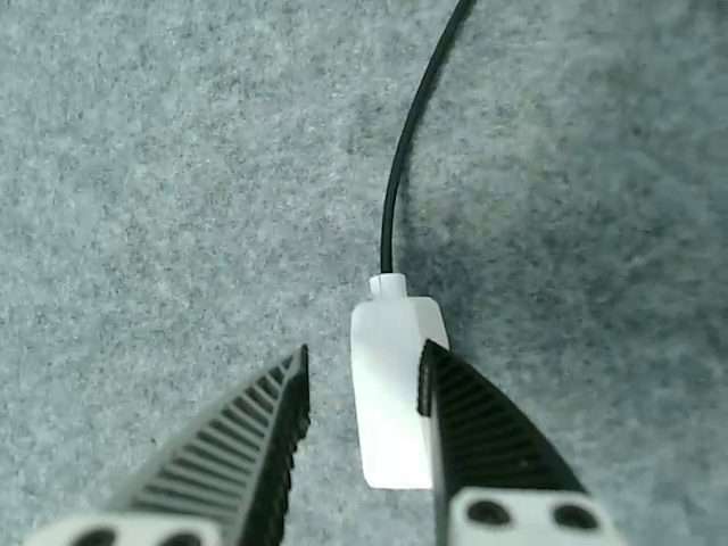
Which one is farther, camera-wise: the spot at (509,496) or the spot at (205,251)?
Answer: The farther one is the spot at (205,251).
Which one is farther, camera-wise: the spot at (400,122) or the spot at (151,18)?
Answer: The farther one is the spot at (151,18).
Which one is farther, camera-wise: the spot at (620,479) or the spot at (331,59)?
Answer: The farther one is the spot at (331,59).
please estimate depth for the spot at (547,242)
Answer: I'd say 6.0 inches.
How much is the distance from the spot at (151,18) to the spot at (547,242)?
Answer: Around 6.9 inches.
